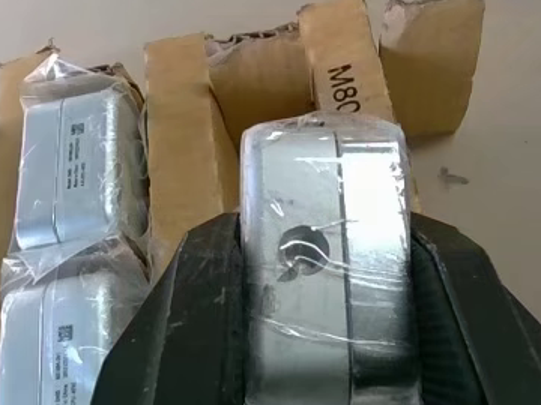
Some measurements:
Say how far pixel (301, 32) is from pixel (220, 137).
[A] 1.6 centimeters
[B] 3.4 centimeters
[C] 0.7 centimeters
[B] 3.4 centimeters
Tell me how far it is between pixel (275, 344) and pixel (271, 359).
0.2 centimeters
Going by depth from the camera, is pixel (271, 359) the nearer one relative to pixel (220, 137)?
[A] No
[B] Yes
[B] Yes
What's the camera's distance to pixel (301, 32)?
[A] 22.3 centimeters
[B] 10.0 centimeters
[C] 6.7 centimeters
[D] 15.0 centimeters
[D] 15.0 centimeters
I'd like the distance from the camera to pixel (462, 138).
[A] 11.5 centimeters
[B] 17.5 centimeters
[B] 17.5 centimeters
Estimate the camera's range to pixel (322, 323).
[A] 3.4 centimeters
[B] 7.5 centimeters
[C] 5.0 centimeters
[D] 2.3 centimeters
[B] 7.5 centimeters
